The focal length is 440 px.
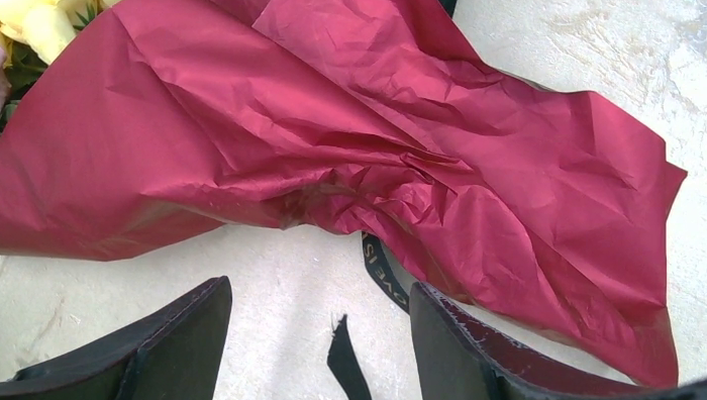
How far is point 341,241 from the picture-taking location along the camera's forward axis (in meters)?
0.282

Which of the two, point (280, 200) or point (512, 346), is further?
point (280, 200)

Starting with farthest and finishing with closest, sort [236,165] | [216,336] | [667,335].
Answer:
[667,335]
[236,165]
[216,336]

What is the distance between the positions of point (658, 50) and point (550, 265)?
6.42 inches

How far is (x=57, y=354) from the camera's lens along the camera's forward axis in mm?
303

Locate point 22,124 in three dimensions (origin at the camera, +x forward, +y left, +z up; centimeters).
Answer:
(21.2, 16.5, 3.7)

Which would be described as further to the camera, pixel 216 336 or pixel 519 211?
pixel 519 211

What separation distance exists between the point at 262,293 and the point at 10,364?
20.3 centimetres

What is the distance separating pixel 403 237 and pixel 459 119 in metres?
0.071

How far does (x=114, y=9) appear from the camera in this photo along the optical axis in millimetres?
206

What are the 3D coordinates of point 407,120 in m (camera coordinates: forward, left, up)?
(0.245, -0.030, 0.044)

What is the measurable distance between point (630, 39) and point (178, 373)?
305 mm

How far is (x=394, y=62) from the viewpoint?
24.3 cm

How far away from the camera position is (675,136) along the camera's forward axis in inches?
10.31

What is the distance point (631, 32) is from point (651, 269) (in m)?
0.146

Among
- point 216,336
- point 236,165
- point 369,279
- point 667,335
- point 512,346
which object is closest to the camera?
point 512,346

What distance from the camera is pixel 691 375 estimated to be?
246 mm

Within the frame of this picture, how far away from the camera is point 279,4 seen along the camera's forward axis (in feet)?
0.787

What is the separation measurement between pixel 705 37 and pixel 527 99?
0.133 metres

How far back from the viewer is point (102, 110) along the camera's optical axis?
0.646 feet

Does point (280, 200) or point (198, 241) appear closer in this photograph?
point (280, 200)

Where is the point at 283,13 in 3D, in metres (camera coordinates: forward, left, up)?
(0.240, 0.039, 0.102)

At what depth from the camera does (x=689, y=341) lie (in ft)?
0.815
